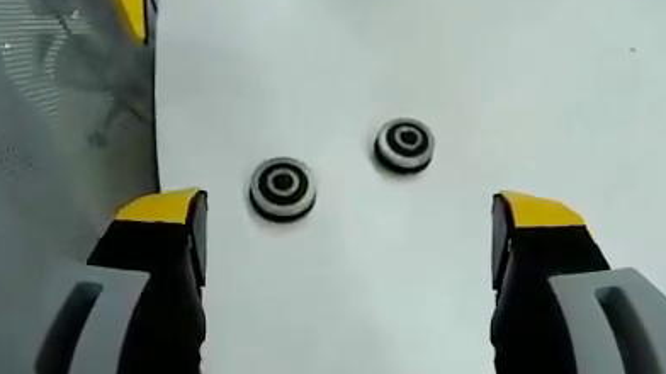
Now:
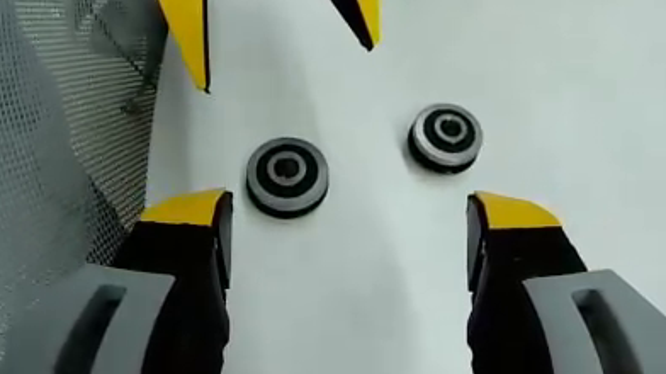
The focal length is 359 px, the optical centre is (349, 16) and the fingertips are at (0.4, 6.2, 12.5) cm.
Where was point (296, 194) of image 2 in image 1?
[292, 202]
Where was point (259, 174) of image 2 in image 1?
[260, 187]
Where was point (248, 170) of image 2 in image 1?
[251, 185]
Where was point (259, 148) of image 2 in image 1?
[258, 167]
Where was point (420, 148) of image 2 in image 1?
[385, 155]
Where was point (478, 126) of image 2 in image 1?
[430, 134]
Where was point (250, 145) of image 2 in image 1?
[250, 165]
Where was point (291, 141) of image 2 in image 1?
[284, 160]
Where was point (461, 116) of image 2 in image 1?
[416, 127]
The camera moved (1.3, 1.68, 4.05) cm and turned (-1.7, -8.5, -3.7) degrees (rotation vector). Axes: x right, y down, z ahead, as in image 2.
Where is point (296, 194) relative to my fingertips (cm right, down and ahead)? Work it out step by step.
Same point in image 1: (292, 202)
Lens distortion: too large to triangulate
Estimated depth ≈ 15.6 cm
Right of the camera ≈ -2.5 cm
Down from the camera ≈ 8.6 cm
Offset = (right, down, depth) - fingertips = (-2.5, 8.6, 15.6) - (0.4, 6.2, 12.5) = (-2.9, 2.4, 3.1) cm
Between the fingers? no
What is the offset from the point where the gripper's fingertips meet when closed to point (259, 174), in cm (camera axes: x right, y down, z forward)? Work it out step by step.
Same point in image 1: (260, 187)
Lens distortion: too large to triangulate
Estimated depth ≈ 16.3 cm
Right of the camera ≈ -4.5 cm
Down from the camera ≈ 7.9 cm
Offset = (right, down, depth) - fingertips = (-4.5, 7.9, 16.3) - (0.4, 6.2, 12.5) = (-4.9, 1.7, 3.8) cm
Between the fingers? no
